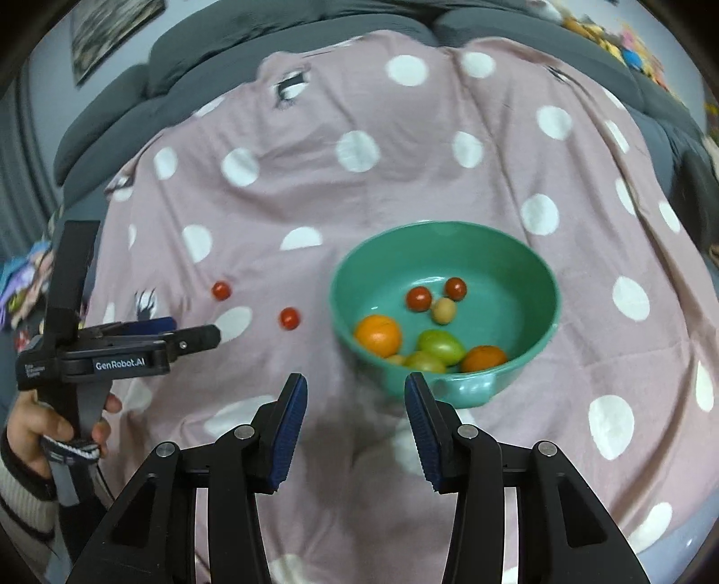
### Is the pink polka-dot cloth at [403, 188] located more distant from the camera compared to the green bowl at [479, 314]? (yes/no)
yes

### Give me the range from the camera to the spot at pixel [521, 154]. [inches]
13.8 in

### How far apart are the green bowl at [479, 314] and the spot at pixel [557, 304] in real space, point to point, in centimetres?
11.3 cm

